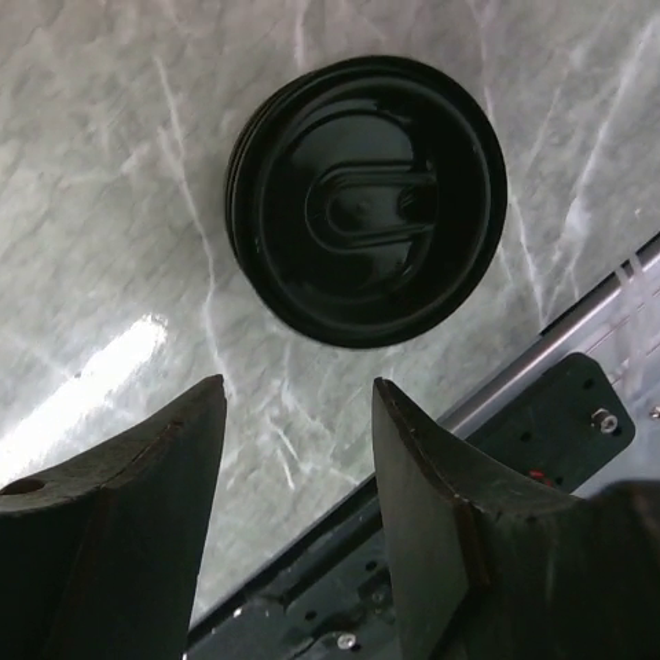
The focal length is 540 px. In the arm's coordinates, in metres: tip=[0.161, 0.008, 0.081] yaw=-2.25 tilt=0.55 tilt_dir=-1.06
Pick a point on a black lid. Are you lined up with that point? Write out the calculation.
Black lid: pixel (367, 179)
Going straight down, the gripper lands at: (262, 307)
Error right in the image: about 0.033 m
Error up in the image: about 0.052 m
Image right, in the arm's axes = (cos(yaw), sin(yaw)) = (cos(-2.25), sin(-2.25)) = (-0.628, -0.778)
Image up, in the arm's axes = (-sin(yaw), cos(yaw)) = (0.778, -0.628)
Move = error right * image right + error up * image up = 0.033 * (-0.628, -0.778) + 0.052 * (0.778, -0.628) = (0.020, -0.058) m
New position = tip + move = (0.161, 0.008) + (0.020, -0.058) = (0.181, -0.050) m
Distance to move = sqrt(0.020^2 + (-0.058)^2) = 0.061 m
Lined up (within 0.02 m)? 0.061 >= 0.02, so no
